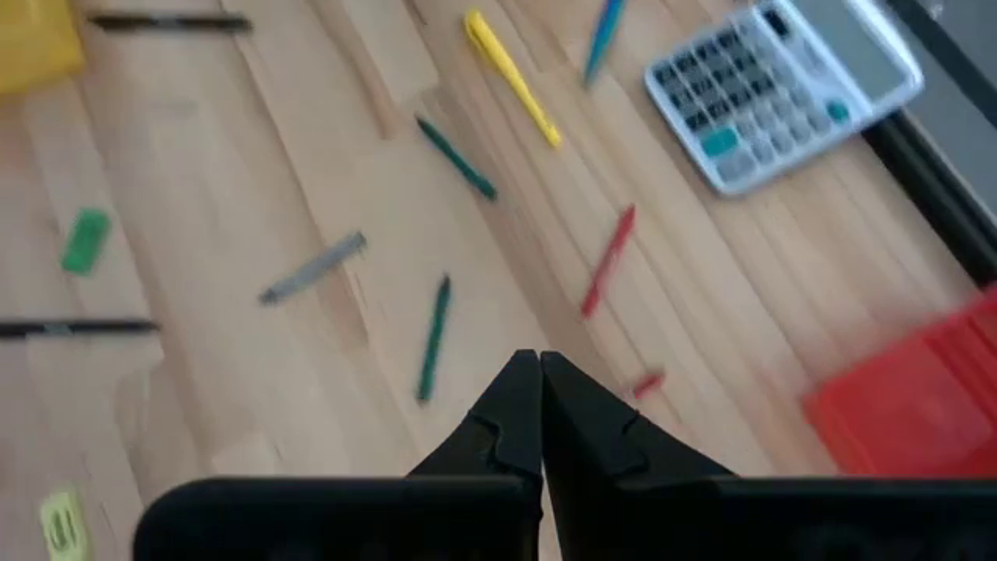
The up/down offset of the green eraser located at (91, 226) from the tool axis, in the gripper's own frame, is 4 cm down.
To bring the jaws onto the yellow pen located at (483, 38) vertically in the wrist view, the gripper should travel 10 cm up.
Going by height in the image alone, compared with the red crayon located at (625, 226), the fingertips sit lower.
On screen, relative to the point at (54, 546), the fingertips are higher.
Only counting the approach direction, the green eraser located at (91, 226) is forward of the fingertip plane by 28 cm.
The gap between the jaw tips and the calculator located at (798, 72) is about 36 cm.
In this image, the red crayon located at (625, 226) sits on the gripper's right.
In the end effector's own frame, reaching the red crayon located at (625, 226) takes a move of 8 cm right, 3 cm down and 26 cm forward.
